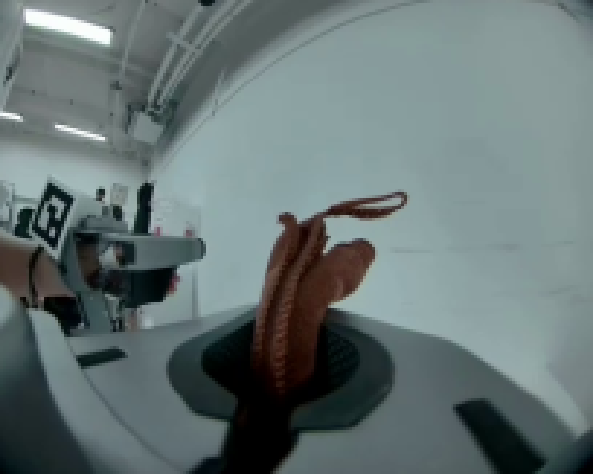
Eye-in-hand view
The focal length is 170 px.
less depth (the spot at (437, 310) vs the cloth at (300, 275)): the cloth at (300, 275)
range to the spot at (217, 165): 97.6 cm
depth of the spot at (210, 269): 91.7 cm
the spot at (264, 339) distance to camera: 6.9 cm
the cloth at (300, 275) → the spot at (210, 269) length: 99.0 cm
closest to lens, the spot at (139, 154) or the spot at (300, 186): the spot at (300, 186)
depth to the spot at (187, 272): 101.4 cm
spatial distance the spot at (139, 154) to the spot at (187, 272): 486.2 cm
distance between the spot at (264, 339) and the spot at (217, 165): 115.7 cm
